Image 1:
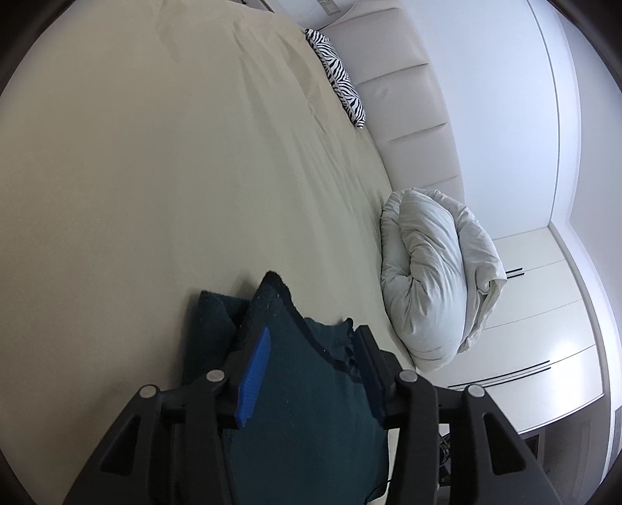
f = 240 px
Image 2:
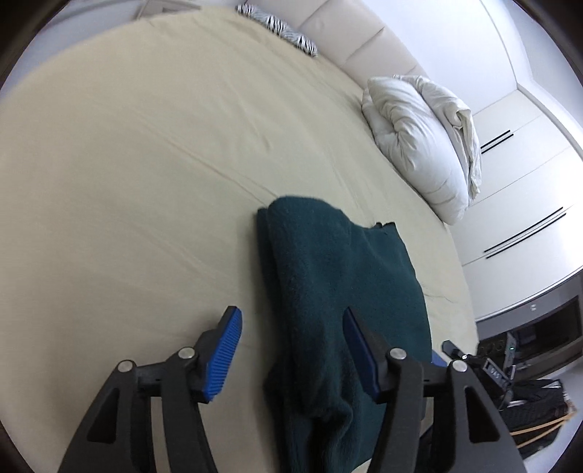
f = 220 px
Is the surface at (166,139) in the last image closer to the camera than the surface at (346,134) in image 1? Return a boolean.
true
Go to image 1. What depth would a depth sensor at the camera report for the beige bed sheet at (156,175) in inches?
4.6in
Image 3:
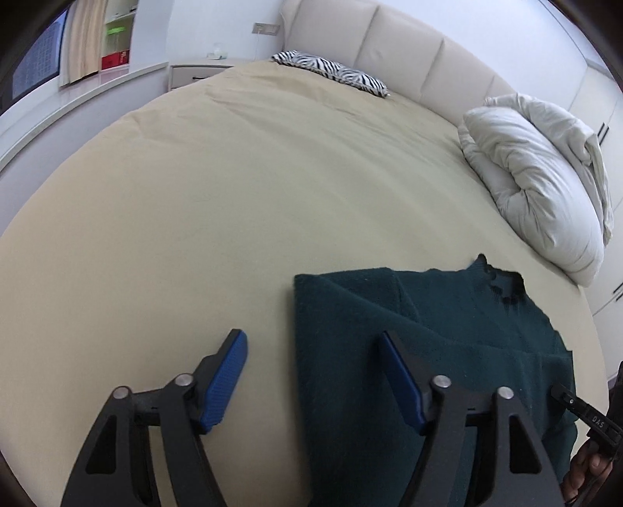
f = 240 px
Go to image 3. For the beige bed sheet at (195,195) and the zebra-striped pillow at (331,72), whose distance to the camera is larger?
the zebra-striped pillow
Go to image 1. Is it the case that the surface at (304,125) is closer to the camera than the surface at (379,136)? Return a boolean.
true
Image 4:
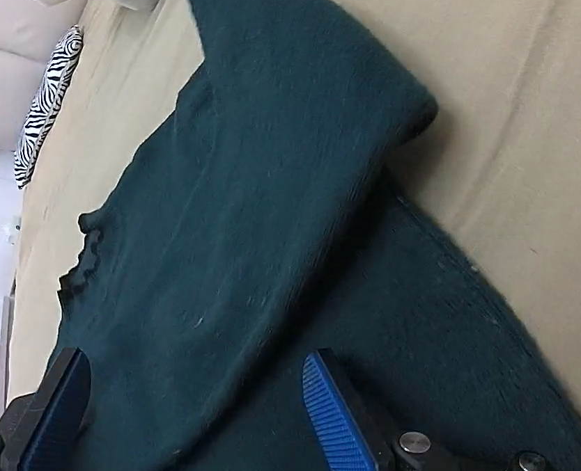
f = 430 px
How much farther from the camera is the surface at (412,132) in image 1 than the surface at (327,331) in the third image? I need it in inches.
43.8in
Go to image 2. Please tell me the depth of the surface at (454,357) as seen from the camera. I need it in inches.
12.2in
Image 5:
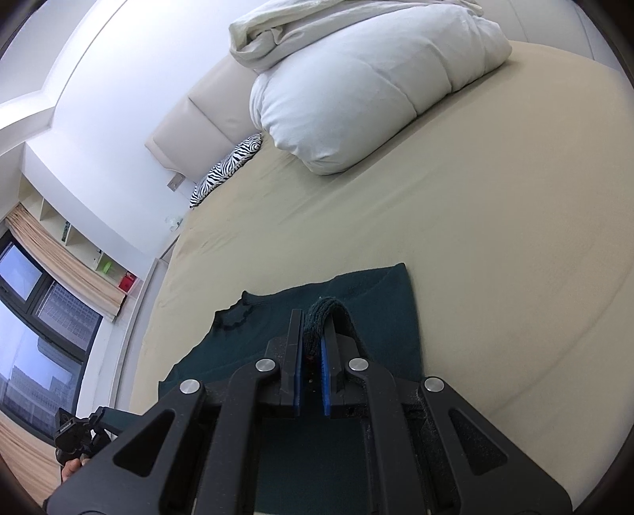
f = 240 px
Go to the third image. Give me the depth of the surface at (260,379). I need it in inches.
4.4in
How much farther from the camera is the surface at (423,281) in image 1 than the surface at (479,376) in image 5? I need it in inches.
16.9in
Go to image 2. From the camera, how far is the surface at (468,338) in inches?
24.7in
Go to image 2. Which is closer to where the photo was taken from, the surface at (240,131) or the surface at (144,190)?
the surface at (144,190)
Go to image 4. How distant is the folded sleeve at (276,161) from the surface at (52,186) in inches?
28.4in
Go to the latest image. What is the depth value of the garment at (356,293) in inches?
11.0in
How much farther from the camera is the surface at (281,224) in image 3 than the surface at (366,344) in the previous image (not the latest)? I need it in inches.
2.2in
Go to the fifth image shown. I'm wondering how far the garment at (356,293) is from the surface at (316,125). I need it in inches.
10.3in
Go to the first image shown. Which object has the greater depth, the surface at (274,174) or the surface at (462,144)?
the surface at (462,144)
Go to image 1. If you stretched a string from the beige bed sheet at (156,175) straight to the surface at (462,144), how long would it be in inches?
76.3in
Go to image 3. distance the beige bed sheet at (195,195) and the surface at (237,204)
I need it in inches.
1.5in
